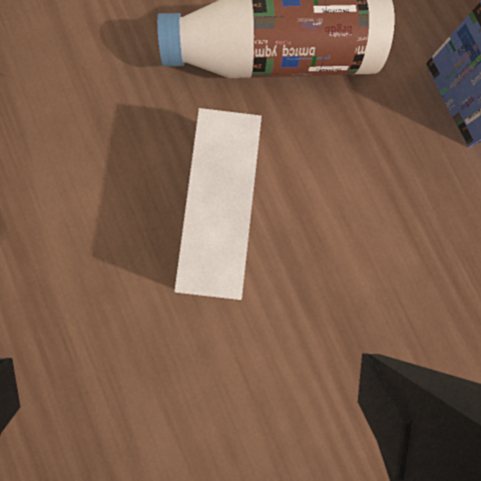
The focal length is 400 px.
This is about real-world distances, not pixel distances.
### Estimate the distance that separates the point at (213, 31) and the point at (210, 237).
12.5 centimetres

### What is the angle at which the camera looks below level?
81 degrees

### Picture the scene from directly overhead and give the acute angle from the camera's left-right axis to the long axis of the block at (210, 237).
84 degrees

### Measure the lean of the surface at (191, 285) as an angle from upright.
90 degrees

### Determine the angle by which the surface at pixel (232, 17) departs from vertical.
83 degrees

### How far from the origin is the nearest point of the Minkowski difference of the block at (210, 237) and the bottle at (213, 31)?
3.9 centimetres

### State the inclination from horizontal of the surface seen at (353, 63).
78 degrees

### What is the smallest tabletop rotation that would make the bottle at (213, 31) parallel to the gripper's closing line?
2 degrees

